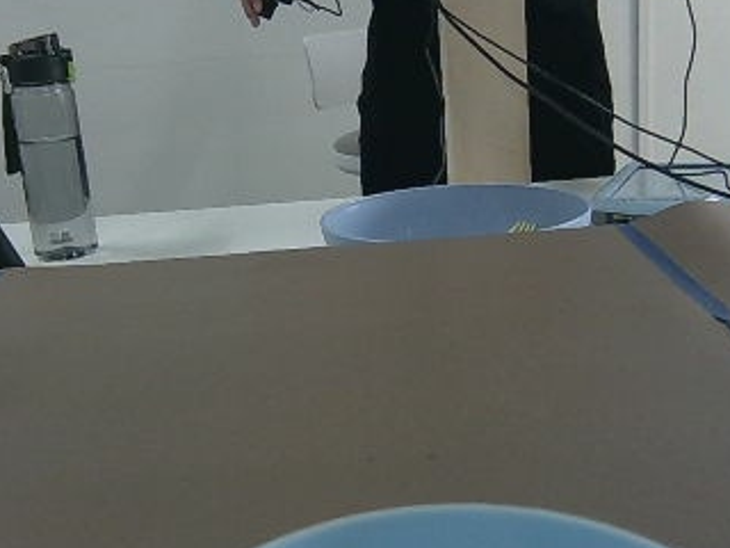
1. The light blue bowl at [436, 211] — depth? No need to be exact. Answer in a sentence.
In camera coordinates, the light blue bowl at [436, 211] has a depth of 85cm.
